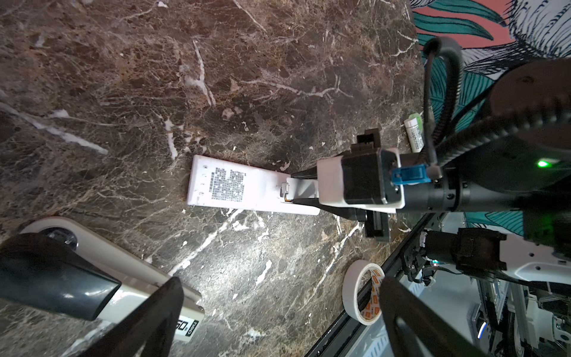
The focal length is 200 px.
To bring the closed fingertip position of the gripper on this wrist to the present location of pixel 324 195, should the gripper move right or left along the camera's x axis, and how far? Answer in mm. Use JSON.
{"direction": "right", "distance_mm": 31}

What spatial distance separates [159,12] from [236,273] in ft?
0.929

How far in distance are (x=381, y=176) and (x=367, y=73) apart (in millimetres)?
379

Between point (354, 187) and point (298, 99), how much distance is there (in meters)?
0.217

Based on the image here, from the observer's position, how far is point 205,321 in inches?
8.59

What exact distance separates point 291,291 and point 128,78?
0.303 meters

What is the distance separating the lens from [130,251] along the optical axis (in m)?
0.187

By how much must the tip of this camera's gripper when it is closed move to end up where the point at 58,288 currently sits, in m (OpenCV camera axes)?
(-0.133, 0.015, 0.027)

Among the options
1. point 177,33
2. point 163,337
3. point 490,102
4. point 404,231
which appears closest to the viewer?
point 163,337

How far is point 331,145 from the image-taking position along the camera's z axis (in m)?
0.343

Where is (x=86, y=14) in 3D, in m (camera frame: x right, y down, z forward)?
(-0.174, -0.133, 0.180)

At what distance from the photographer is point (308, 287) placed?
297 millimetres

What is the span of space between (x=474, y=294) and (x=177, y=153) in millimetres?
964

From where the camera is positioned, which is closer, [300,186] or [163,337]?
[163,337]

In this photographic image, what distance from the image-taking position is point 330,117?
13.61 inches

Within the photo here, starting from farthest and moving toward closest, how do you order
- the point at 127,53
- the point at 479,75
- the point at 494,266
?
the point at 479,75, the point at 494,266, the point at 127,53

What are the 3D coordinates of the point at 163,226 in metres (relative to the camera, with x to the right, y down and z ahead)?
(-0.118, 0.051, 0.203)

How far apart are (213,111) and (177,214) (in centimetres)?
11.5

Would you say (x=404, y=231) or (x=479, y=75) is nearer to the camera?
(x=404, y=231)

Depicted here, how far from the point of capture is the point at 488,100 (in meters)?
0.119

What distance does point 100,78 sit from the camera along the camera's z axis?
0.183 metres

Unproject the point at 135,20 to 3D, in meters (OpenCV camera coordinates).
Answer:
(-0.144, -0.141, 0.200)

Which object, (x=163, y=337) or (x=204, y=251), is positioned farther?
(x=204, y=251)

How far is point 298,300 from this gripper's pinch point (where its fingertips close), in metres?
0.229

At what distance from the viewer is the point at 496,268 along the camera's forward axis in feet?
1.139

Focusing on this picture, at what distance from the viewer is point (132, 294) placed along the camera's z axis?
148 millimetres

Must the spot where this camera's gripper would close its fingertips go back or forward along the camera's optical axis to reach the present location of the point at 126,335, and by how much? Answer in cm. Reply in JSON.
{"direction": "back", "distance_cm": 3.1}
